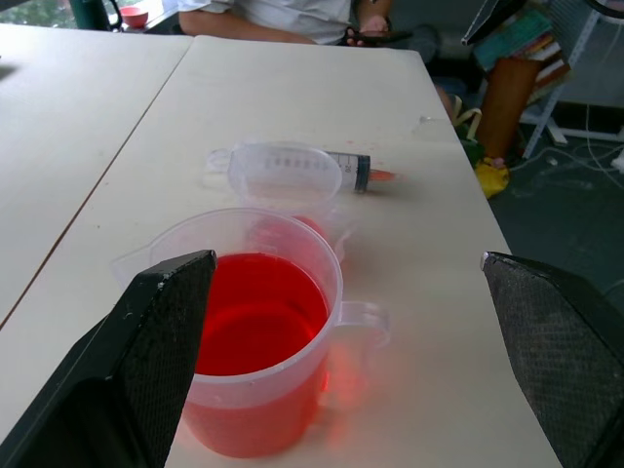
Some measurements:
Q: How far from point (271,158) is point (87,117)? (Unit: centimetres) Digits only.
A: 24.2
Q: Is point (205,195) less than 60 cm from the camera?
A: yes
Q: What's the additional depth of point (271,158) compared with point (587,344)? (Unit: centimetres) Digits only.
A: 28.7
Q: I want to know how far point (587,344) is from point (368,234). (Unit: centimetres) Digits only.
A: 26.2
